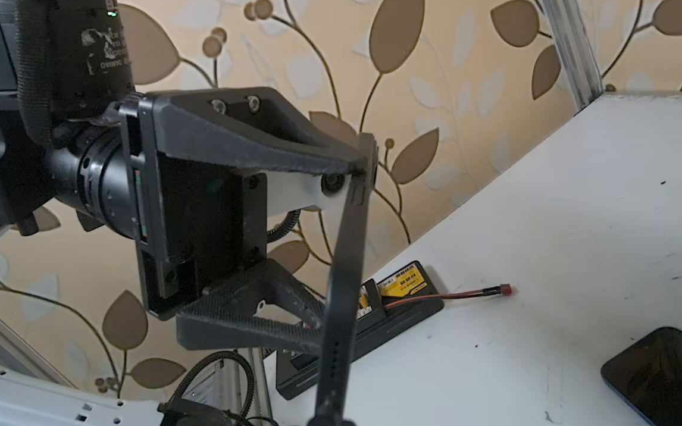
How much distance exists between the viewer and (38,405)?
1.052 ft

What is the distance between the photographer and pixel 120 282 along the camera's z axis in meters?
0.634

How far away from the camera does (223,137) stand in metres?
0.150

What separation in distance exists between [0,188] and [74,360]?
1.904 ft

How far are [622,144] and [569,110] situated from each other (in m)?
0.222

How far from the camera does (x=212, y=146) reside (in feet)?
0.497

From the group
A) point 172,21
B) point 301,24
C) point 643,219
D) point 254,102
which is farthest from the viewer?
point 301,24

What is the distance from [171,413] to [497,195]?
1.743ft

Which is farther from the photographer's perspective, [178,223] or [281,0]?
[281,0]

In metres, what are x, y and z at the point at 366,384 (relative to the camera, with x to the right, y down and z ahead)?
(0.029, 0.194, 0.483)

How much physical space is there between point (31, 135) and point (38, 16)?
0.182ft

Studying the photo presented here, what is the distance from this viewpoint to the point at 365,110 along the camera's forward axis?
67.0 centimetres

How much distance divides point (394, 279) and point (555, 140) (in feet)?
1.136

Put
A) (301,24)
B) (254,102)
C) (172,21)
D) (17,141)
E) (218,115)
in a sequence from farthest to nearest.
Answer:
(301,24)
(172,21)
(17,141)
(254,102)
(218,115)

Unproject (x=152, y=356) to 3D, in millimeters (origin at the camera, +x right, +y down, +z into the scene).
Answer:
(-339, 241, 683)

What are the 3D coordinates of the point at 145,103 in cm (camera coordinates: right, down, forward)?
(-7.8, -4.1, 15.4)

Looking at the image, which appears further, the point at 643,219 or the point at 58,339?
the point at 58,339

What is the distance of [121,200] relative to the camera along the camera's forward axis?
0.585 ft

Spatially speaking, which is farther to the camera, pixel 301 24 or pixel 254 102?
pixel 301 24

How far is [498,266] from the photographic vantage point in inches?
20.55

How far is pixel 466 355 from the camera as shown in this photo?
0.441m

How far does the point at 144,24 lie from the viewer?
21.51 inches

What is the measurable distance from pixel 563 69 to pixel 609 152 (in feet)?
0.784
